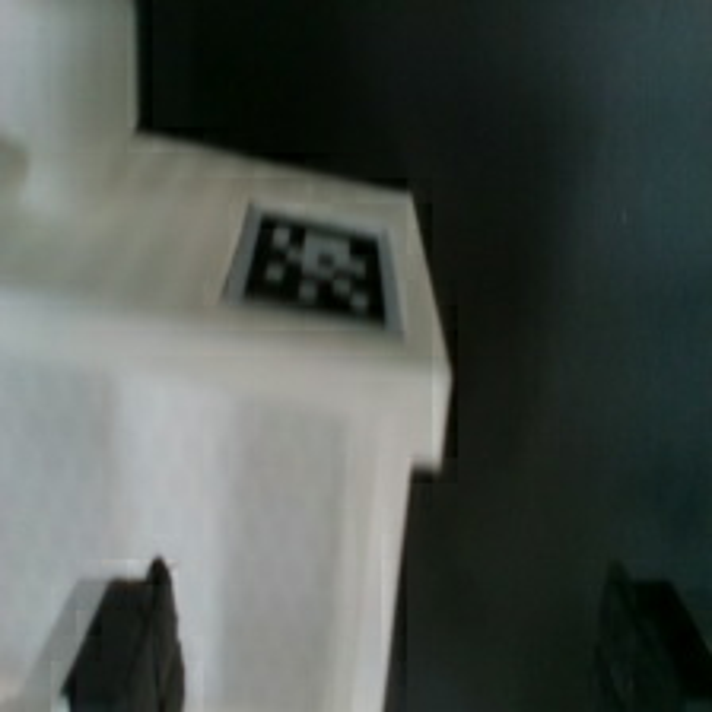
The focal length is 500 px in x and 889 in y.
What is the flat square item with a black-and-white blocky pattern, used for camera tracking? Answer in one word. Marker
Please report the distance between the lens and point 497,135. 4.0 inches
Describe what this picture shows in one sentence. A blurry close view shows a whitish, box-like structure with a square black-and-white patterned tag on its top corner, against a dark background, with two dark gripper fingers at the bottom edge.
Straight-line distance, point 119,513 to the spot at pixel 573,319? 4.2 inches
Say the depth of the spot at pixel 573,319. 4.4 inches
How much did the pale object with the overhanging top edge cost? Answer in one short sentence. The photo doesn't show what it cost.
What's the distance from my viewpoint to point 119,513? 4.6 inches
